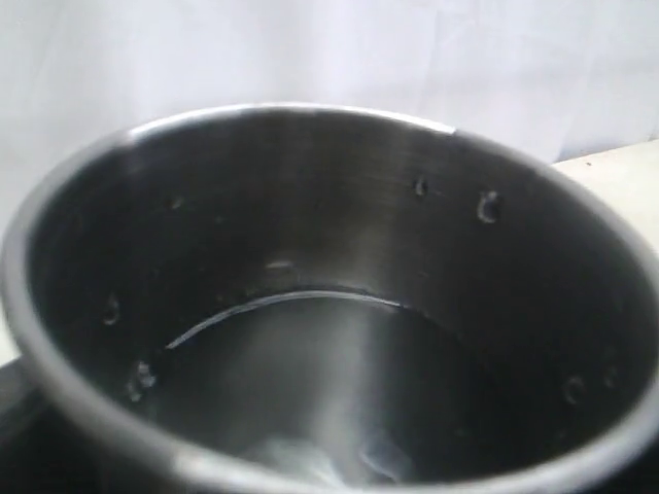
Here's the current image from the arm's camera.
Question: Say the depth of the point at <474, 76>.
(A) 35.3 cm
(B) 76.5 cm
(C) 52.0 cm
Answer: C

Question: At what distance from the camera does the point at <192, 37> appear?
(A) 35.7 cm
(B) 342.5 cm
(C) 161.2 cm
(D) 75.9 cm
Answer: A

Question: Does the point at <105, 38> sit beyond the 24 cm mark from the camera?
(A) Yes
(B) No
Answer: A

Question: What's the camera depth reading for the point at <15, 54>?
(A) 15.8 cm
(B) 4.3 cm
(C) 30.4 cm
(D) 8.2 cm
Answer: C

